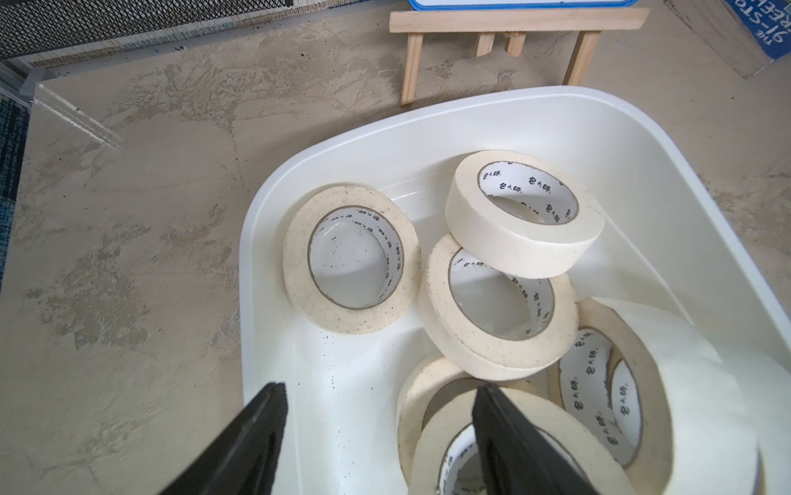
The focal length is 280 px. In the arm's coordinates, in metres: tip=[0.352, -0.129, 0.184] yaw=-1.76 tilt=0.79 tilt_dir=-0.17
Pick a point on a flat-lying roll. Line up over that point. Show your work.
Flat-lying roll: at (443, 468)
Going straight down, the gripper lands at: (389, 361)
Offset right in the picture ≈ 0.033 m
Offset up in the picture ≈ -0.052 m
Picture right, in the arm's axes = (cos(yaw), sin(yaw)) = (cos(-1.76), sin(-1.76)) = (-0.188, -0.982)
Picture up, in the arm's axes = (-sin(yaw), cos(yaw)) = (0.982, -0.188)
Move = offset right × picture right + offset up × picture up = 0.033 × (-0.188, -0.982) + (-0.052) × (0.982, -0.188) = (-0.057, -0.023) m
New position = tip + move = (0.352, -0.129) + (-0.057, -0.023) = (0.295, -0.152) m
Distance to move = √((-0.057)² + (-0.023)²) = 0.061 m
Already lined up (within 0.02 m)? 0.061 ≥ 0.02, so no
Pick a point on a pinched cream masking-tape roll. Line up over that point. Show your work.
Pinched cream masking-tape roll: at (677, 432)
Going straight down, the gripper lands at: (389, 361)
Offset right in the picture ≈ 0.139 m
Offset up in the picture ≈ -0.022 m
Picture right, in the arm's axes = (cos(yaw), sin(yaw)) = (cos(-1.76), sin(-1.76)) = (-0.188, -0.982)
Picture up, in the arm's axes = (-sin(yaw), cos(yaw)) = (0.982, -0.188)
Move = offset right × picture right + offset up × picture up = 0.139 × (-0.188, -0.982) + (-0.022) × (0.982, -0.188) = (-0.048, -0.132) m
New position = tip + move = (0.352, -0.129) + (-0.048, -0.132) = (0.304, -0.261) m
Distance to move = √((-0.048)² + (-0.132)²) = 0.140 m
Already lined up (within 0.02 m)? 0.140 ≥ 0.02, so no
